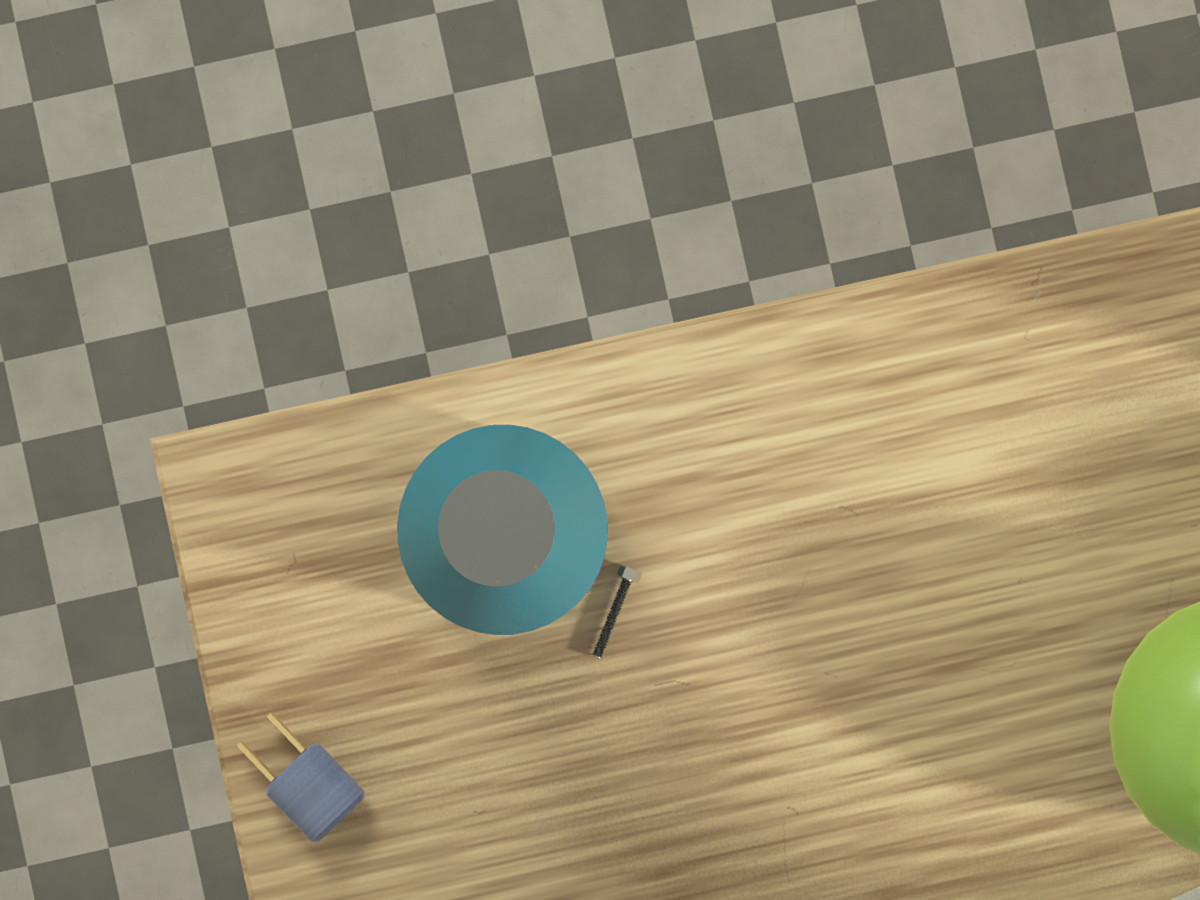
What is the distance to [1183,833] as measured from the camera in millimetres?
915

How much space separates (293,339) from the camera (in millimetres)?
1852

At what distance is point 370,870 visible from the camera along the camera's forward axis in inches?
38.07

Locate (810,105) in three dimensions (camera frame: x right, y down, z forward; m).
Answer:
(0.124, -0.204, 1.856)

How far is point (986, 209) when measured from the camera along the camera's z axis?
6.083 ft

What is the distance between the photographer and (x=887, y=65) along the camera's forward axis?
185.7cm

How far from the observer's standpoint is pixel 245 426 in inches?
38.25

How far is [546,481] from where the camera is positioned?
83.9 centimetres

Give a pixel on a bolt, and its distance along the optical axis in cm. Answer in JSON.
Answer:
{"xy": [616, 607], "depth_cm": 96.5}

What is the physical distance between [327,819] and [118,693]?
0.918m

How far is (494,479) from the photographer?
813 millimetres

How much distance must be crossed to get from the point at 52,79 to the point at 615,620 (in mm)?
988

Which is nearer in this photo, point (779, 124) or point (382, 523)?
point (382, 523)

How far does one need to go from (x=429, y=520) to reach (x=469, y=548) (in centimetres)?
3.2

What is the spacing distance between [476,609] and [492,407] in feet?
0.447

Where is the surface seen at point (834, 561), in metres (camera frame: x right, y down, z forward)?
(0.072, 0.034, 0.970)

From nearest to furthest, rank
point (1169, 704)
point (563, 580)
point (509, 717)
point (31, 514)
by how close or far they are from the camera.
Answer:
point (563, 580) → point (1169, 704) → point (509, 717) → point (31, 514)
